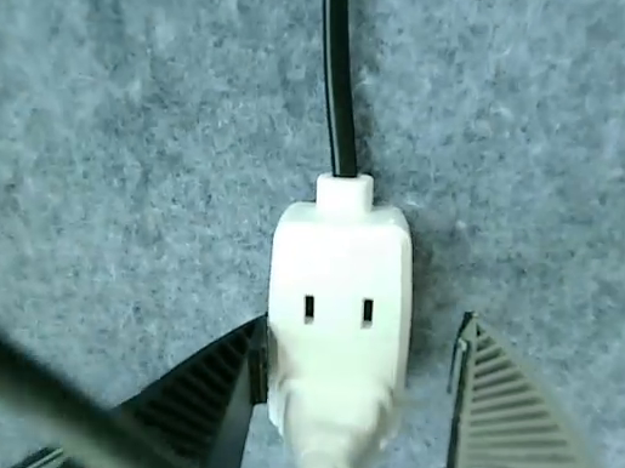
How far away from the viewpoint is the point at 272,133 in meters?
0.119

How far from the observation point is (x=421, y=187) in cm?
12.4

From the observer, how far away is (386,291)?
4.40 inches

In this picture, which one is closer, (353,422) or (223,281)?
(353,422)

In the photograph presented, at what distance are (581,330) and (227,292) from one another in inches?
3.50

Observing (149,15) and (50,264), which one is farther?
(50,264)

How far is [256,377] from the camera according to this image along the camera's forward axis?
0.371ft

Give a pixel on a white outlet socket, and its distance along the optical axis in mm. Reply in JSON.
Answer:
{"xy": [337, 303], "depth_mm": 113}

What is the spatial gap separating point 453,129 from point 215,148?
0.051 meters

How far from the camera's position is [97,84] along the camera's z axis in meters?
0.114

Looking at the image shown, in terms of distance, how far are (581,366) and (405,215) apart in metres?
0.064

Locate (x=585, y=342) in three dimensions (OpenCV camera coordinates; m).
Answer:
(0.069, 0.027, 0.141)

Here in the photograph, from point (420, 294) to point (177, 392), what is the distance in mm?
64

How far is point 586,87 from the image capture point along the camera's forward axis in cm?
11.6

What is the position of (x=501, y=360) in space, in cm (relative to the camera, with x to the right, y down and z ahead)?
(3.6, 2.4, 10.5)

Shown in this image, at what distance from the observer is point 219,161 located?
4.75 inches

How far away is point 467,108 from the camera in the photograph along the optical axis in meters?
0.117
